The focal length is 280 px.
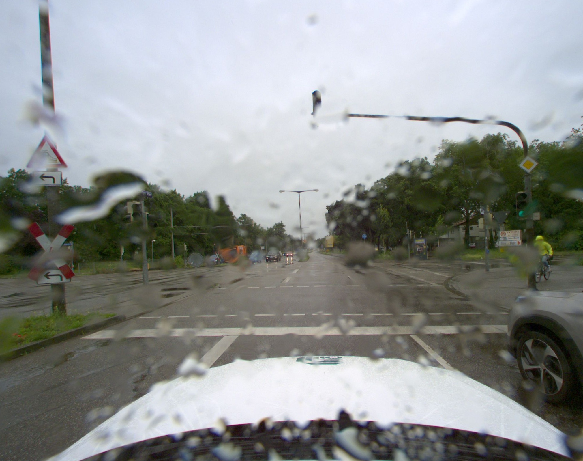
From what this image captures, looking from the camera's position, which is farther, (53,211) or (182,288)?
(53,211)

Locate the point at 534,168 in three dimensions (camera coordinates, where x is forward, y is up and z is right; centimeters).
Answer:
(864, 201, 796)

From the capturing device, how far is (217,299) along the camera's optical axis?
9.21m

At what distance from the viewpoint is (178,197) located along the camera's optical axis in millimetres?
67347

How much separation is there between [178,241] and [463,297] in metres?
62.2

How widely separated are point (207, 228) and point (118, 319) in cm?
6700

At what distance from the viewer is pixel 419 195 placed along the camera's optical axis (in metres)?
39.0

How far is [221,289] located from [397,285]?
23.7ft

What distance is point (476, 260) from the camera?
25.9 m

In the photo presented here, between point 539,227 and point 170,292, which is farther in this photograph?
point 539,227

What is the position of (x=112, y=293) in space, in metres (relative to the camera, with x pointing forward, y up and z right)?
(7.05, -1.51, -4.27)

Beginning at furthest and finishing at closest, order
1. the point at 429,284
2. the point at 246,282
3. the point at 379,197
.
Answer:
the point at 379,197
the point at 246,282
the point at 429,284

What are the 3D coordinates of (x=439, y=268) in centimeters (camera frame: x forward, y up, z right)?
(1771, -249, 988)

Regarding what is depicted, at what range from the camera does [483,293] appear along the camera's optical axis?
8.65 metres

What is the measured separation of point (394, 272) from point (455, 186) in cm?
3104

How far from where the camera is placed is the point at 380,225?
3700 cm

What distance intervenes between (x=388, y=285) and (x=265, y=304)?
19.3 feet

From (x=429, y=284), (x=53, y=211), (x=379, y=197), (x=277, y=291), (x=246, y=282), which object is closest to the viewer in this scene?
(x=277, y=291)

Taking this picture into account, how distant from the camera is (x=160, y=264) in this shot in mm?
49063

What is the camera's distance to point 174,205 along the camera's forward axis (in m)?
64.7

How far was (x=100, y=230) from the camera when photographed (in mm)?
7053

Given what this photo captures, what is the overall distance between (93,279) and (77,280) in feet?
0.95
